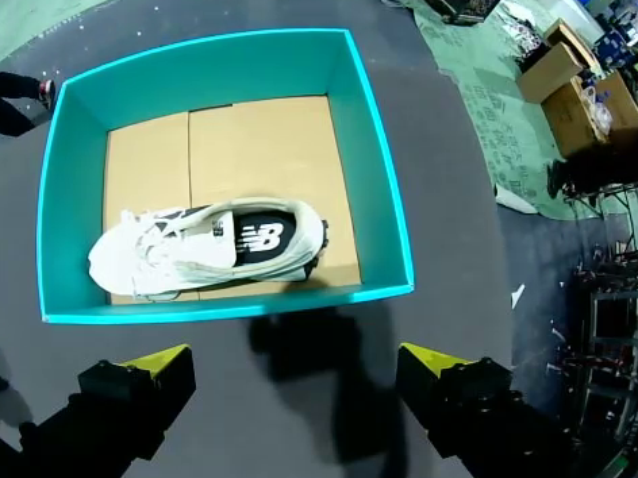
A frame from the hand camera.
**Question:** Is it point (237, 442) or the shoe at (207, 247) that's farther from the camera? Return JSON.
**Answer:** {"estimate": "point (237, 442)"}

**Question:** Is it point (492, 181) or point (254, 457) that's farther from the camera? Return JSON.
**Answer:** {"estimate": "point (492, 181)"}

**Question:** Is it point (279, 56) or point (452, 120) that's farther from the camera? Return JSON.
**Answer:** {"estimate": "point (452, 120)"}

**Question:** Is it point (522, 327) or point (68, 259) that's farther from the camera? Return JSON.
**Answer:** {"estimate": "point (522, 327)"}

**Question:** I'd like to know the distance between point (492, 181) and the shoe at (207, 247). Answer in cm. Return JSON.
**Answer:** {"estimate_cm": 154.4}

